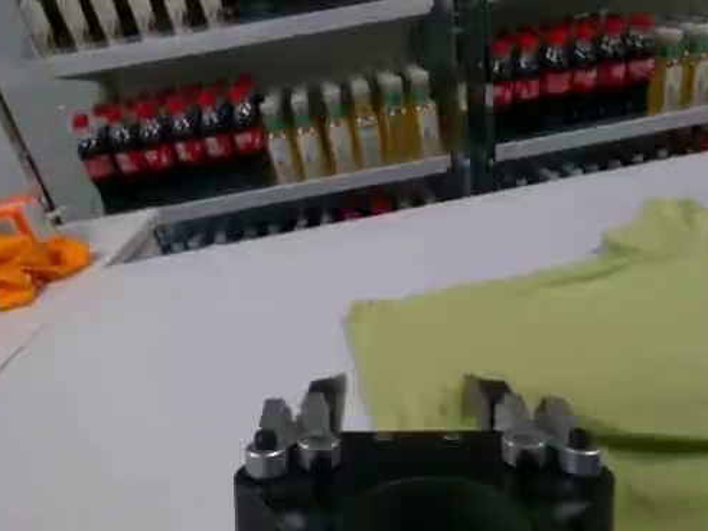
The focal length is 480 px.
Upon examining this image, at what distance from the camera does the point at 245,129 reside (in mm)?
1128

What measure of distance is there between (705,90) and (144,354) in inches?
54.29

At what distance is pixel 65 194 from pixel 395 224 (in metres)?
1.190

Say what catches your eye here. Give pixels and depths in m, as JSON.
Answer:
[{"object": "shirt", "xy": [638, 318], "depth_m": 0.376}]

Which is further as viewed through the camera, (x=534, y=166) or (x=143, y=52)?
(x=534, y=166)

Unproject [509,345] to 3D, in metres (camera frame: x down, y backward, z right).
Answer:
(0.065, -0.376, 0.126)

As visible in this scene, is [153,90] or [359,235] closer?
[359,235]

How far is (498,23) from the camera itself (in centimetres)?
131.1

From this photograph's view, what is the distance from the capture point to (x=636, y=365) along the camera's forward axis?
0.328 meters

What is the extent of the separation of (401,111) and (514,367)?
2.961ft

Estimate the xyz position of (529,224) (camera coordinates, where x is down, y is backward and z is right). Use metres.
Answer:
(-0.050, -0.575, 0.217)

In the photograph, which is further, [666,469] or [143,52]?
[143,52]

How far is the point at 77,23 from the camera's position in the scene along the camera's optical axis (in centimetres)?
104.9

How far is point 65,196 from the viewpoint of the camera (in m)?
1.423

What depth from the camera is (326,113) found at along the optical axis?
1.139m

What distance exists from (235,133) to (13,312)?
0.651 metres

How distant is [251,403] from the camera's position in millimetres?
371

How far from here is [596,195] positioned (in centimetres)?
61.1
